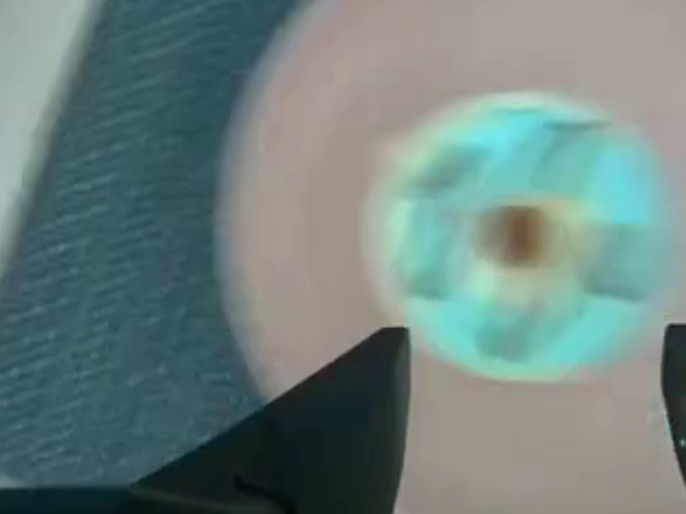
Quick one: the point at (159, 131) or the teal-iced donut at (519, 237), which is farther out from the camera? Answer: the point at (159, 131)
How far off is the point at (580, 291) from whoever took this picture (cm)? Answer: 17.1 cm
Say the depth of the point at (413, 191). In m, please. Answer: 0.191 m
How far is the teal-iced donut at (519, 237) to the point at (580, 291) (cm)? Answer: 2.1 cm
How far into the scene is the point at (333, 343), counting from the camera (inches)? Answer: 7.8 in
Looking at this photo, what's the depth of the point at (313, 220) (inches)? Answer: 7.7 in
